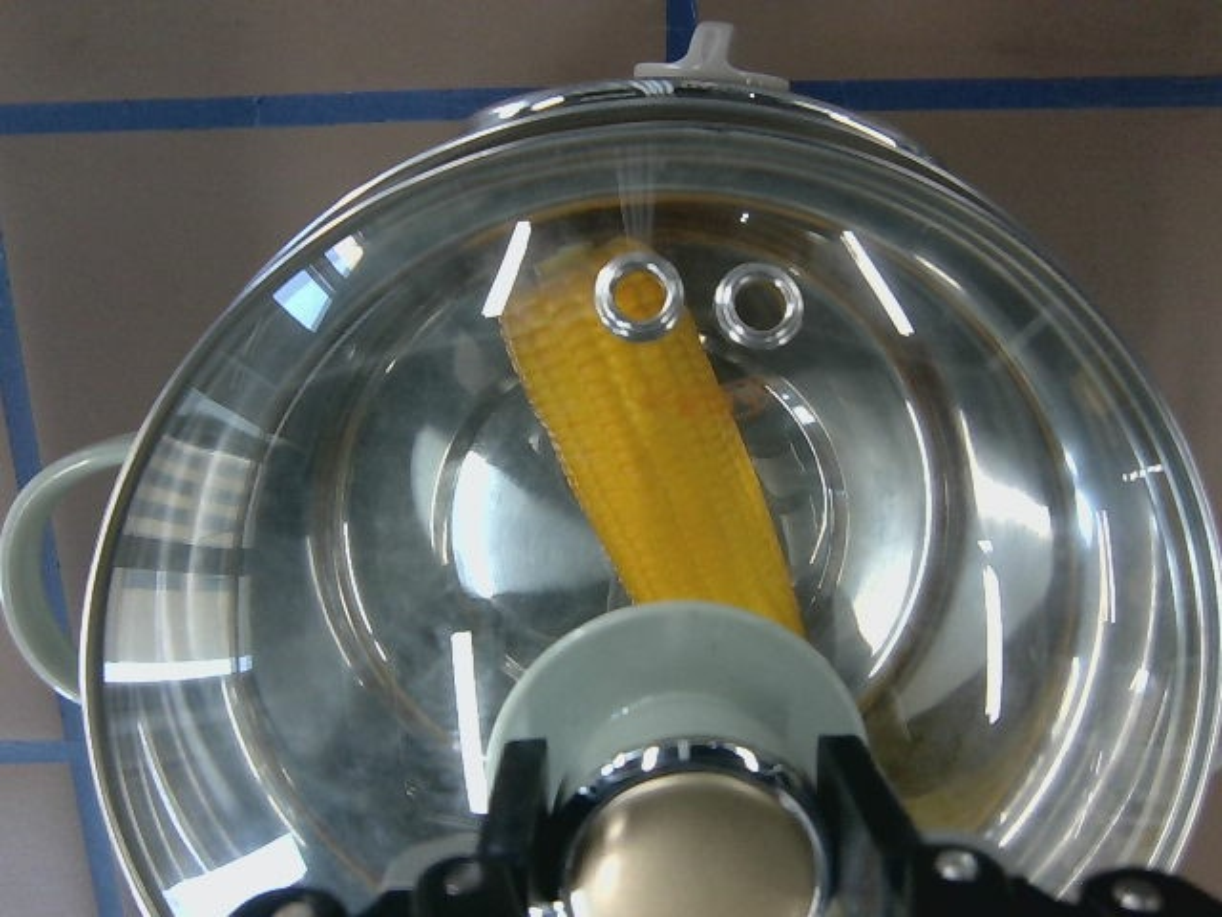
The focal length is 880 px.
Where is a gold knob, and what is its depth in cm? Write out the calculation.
Location: (697, 849)
Edge pixels: (575, 844), (810, 844)
Apparent span = 810 - 575 = 235 px
True span ≈ 3.6 cm
Depth = focal length * true span / apparent span = 880 * 3.6 / 235 = 13.5 cm
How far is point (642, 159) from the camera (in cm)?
18.0
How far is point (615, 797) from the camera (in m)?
0.134
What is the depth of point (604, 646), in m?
0.159
